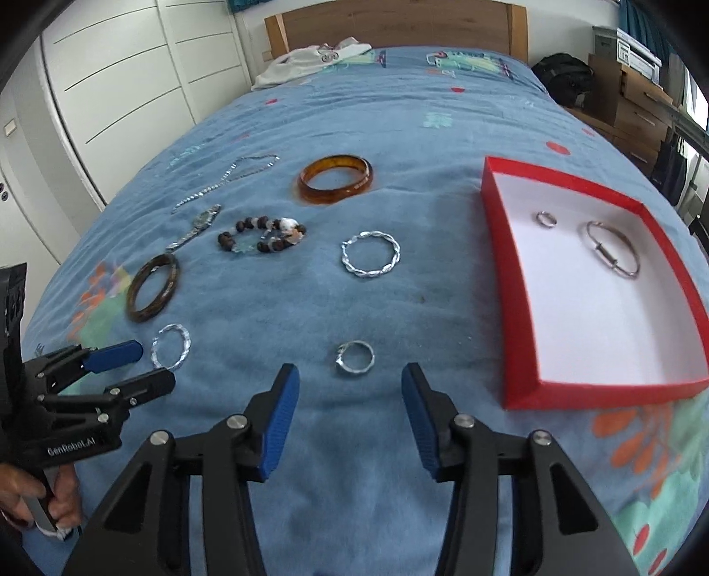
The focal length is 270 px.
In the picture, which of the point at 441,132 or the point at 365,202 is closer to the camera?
the point at 365,202

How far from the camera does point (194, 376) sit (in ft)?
0.510

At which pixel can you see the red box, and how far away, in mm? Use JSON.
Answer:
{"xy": [523, 283], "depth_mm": 111}

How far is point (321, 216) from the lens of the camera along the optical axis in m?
0.217

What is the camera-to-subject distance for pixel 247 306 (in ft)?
0.585

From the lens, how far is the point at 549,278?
0.504ft

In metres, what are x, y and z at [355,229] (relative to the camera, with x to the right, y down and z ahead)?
(0.004, -0.051, 0.198)

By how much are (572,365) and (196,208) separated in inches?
15.14

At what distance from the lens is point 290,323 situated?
6.42 inches

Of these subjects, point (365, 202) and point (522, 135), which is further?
point (522, 135)

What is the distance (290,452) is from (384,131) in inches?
14.93

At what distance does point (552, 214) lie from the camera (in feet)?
0.629

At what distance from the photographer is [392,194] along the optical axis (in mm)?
217

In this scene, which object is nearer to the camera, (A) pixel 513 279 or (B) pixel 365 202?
(A) pixel 513 279

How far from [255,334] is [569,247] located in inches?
9.83

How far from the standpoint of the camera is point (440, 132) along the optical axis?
312mm

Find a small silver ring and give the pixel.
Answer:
[355,357]

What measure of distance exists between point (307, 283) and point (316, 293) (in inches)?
0.47

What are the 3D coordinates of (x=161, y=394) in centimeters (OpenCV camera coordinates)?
(-12.7, 6.5, 14.3)
